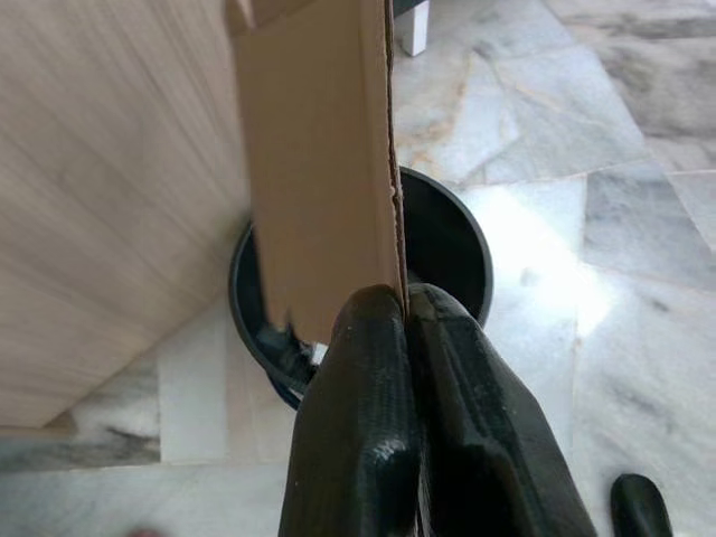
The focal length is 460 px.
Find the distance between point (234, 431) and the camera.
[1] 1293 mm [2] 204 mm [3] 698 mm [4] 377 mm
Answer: 3
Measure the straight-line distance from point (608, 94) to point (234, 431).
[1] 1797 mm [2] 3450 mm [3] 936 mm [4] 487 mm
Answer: 3
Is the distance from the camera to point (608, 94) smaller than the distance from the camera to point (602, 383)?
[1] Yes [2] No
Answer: 2
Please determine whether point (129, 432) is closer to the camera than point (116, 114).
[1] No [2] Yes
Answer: 1
